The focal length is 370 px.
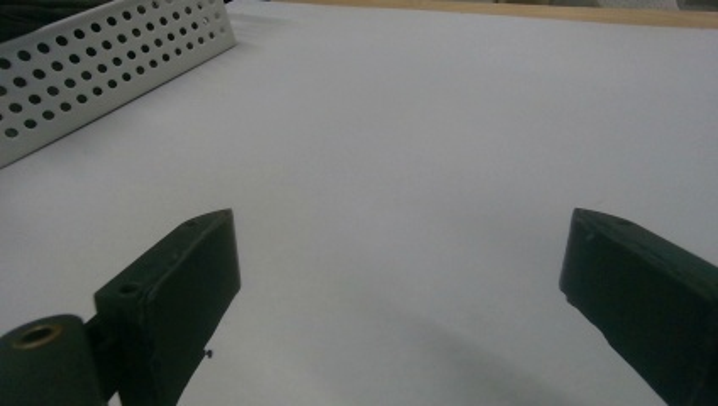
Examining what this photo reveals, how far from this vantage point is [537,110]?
0.797 feet

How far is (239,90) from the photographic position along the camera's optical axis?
1.146ft

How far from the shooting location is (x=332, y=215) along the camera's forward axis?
0.205 meters

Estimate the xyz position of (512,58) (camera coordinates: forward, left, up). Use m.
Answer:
(0.302, -0.126, 0.119)

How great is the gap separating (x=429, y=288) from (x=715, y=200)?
5.47 inches

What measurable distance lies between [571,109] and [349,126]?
148 mm

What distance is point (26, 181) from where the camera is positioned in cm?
29.3

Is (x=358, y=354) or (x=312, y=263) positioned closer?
(x=358, y=354)

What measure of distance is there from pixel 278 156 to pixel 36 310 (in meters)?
0.158

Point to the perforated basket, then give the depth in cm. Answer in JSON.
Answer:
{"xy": [109, 58], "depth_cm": 34.2}

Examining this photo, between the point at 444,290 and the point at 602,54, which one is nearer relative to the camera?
the point at 444,290

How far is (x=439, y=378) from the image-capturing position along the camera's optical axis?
0.134 metres

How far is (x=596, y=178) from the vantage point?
0.191m

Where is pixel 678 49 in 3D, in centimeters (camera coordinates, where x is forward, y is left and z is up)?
(26.7, -23.3, 11.1)

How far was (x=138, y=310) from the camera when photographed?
0.058m

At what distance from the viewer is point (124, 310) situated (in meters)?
0.058

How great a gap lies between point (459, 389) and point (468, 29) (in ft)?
1.103

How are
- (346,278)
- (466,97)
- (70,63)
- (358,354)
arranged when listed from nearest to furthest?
(358,354) < (346,278) < (466,97) < (70,63)
